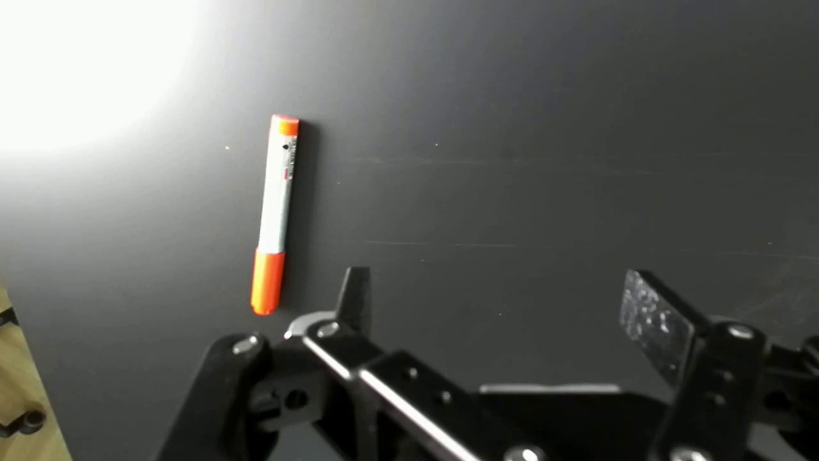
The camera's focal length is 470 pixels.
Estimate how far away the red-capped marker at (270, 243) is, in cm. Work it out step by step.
Physical span: about 14.5 cm
Opposite edges: (262, 315), (286, 116)
Span in pixels = sqrt((286 - 262)^2 + (315 - 116)^2) = 200 px
Distance from the camera = focal length * physical span / span in pixels = 470 * 14.5 / 200 = 34.1 cm
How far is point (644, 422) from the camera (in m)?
0.088
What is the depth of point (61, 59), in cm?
30.5
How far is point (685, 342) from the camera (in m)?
0.126
